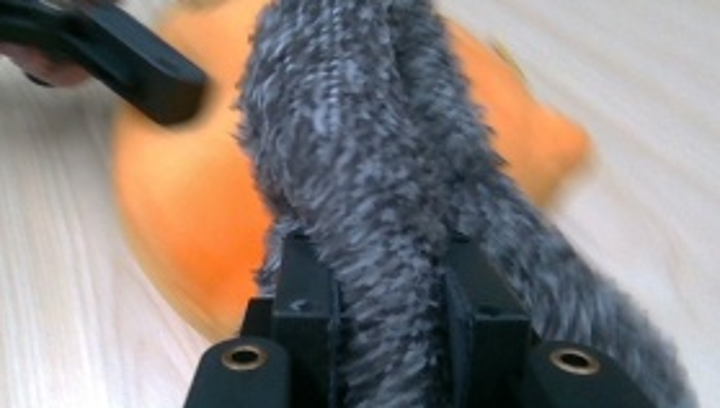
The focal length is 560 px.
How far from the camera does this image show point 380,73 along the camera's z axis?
10.4cm

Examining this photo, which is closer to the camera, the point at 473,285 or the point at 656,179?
the point at 473,285

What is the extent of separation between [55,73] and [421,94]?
0.156 m

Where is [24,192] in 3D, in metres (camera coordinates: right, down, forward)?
(-0.153, -0.005, 0.246)

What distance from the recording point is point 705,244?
211 mm

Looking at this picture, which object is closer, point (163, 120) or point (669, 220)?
point (163, 120)

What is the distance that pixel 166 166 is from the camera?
142 mm

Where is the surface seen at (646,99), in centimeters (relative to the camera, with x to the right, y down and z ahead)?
(13.2, -4.8, 27.1)

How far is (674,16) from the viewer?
1.043ft

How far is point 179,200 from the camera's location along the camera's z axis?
0.452 ft

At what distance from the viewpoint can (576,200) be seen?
229 millimetres

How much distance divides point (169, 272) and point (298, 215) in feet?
0.160

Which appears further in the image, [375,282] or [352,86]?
[352,86]

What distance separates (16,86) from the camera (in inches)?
12.03

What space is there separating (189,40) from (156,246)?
0.201 feet

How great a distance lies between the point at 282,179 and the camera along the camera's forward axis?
0.388ft

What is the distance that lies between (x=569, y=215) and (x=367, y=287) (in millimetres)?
161
